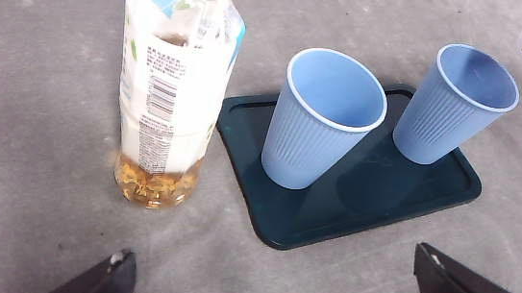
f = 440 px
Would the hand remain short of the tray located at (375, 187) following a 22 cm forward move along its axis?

yes

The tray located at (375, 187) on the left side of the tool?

no

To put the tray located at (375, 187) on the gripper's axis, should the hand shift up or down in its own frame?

down

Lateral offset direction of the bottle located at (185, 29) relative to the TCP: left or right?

left

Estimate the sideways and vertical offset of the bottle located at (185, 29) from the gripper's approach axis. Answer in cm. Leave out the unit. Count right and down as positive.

(-4.7, -5.3)

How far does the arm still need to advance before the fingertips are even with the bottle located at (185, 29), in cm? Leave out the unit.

12.5

